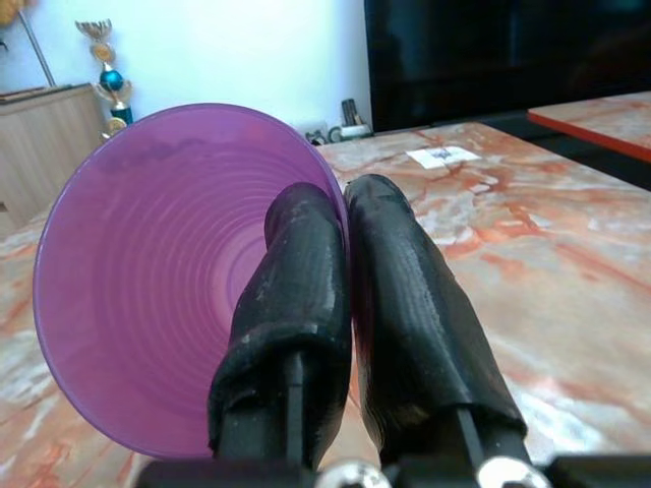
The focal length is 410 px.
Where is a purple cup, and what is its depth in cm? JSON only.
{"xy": [153, 249], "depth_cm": 12.8}
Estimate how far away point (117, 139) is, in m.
0.105
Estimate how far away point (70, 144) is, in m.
1.072
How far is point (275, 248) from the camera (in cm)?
6.9
